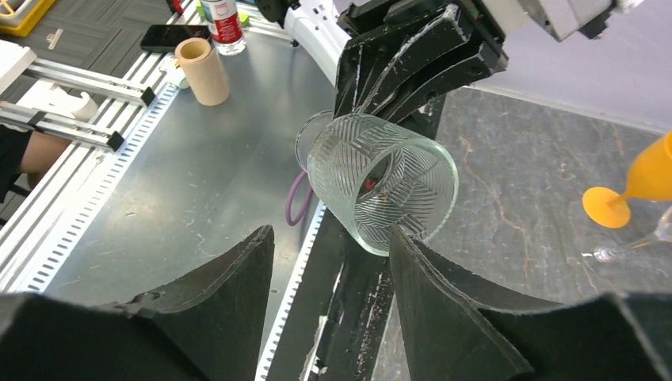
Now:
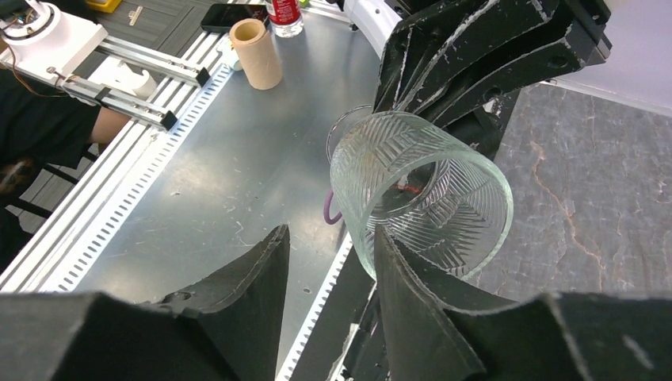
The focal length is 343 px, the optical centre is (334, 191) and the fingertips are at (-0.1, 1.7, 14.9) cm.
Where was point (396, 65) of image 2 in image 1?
[349, 76]
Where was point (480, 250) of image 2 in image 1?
[436, 216]
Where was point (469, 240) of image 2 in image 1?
[426, 210]
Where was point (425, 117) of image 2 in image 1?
[381, 117]
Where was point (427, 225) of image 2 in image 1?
[391, 204]
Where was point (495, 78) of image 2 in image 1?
[432, 84]
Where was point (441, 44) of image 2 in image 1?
[388, 58]
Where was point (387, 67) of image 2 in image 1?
[342, 77]
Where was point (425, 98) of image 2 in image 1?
[379, 102]
